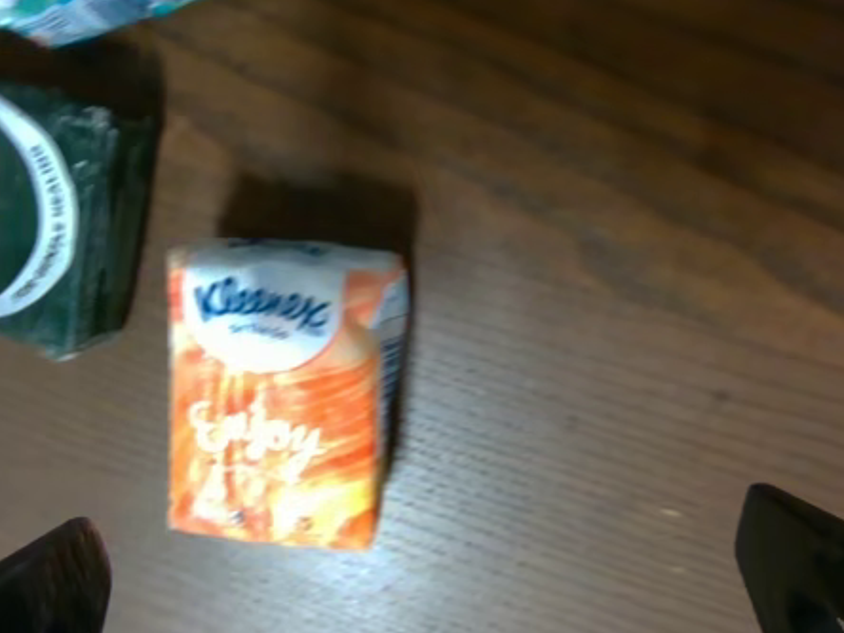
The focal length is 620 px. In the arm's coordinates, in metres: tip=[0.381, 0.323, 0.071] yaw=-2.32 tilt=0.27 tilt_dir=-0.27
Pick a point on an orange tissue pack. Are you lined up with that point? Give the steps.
Orange tissue pack: at (289, 308)
Where the gripper would land: (442, 409)
Gap right in the image ≈ -0.031 m
Gap up in the image ≈ 0.032 m
Image right, in the arm's axes = (cos(yaw), sin(yaw)) = (cos(-2.32), sin(-2.32)) = (-0.681, -0.732)
Image up, in the arm's axes = (-sin(yaw), cos(yaw)) = (0.732, -0.681)
Move = gap right * image right + gap up * image up = -0.031 * (-0.681, -0.732) + 0.032 * (0.732, -0.681) = (0.045, 0.001) m
New position = tip + move = (0.381, 0.323) + (0.045, 0.001) = (0.426, 0.324) m
Distance to move = sqrt(0.045^2 + 0.001^2) = 0.045 m
Lined up (within 0.02 m)? 0.045 >= 0.02, so no
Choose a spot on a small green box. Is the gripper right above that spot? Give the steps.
Small green box: at (6, 166)
Where the gripper would land: (442, 409)
Gap right in the image ≈ -0.102 m
Gap up in the image ≈ 0.063 m
Image right, in the arm's axes = (cos(yaw), sin(yaw)) = (cos(-2.32), sin(-2.32)) = (-0.681, -0.732)
Image up, in the arm's axes = (-sin(yaw), cos(yaw)) = (0.732, -0.681)
Move = gap right * image right + gap up * image up = -0.102 * (-0.681, -0.732) + 0.063 * (0.732, -0.681) = (0.116, 0.032) m
New position = tip + move = (0.381, 0.323) + (0.116, 0.032) = (0.497, 0.355) m
Distance to move = sqrt(0.116^2 + 0.032^2) = 0.120 m
Lined up (within 0.02 m)? 0.120 >= 0.02, so no
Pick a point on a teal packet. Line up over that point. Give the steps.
Teal packet: at (92, 21)
Where the gripper would land: (442, 409)
Gap right in the image ≈ -0.077 m
Gap up in the image ≈ 0.095 m
Image right, in the arm's axes = (cos(yaw), sin(yaw)) = (cos(-2.32), sin(-2.32)) = (-0.681, -0.732)
Image up, in the arm's axes = (-sin(yaw), cos(yaw)) = (0.732, -0.681)
Move = gap right * image right + gap up * image up = -0.077 * (-0.681, -0.732) + 0.095 * (0.732, -0.681) = (0.122, -0.008) m
New position = tip + move = (0.381, 0.323) + (0.122, -0.008) = (0.503, 0.315) m
Distance to move = sqrt(0.122^2 + (-0.008)^2) = 0.122 m
Lined up before the move (within 0.02 m)? 0.122 >= 0.02, so no
